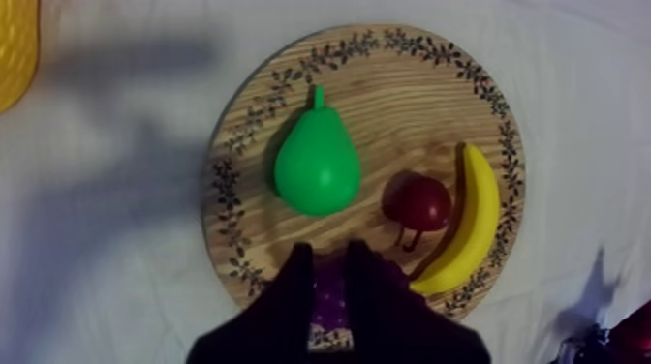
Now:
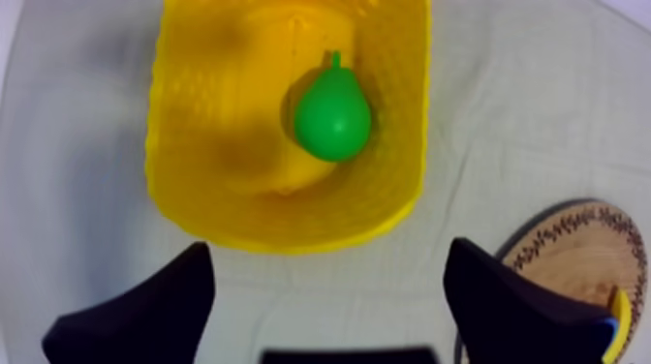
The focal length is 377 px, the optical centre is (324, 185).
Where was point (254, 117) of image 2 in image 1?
out of view
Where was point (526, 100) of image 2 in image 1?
out of view
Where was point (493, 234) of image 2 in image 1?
[213, 92]
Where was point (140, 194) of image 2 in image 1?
out of view
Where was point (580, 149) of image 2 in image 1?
out of view
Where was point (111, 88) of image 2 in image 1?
out of view
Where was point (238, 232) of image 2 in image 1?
out of view
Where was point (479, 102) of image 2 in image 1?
out of view
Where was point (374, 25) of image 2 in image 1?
out of view
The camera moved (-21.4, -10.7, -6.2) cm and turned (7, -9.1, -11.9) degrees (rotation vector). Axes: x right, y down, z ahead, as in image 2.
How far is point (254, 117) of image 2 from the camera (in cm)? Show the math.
Same point in image 1: out of view, so can't triangulate
Depth: about 33.8 cm
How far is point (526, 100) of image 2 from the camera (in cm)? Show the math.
Same point in image 1: out of view, so can't triangulate
Depth: about 36.9 cm
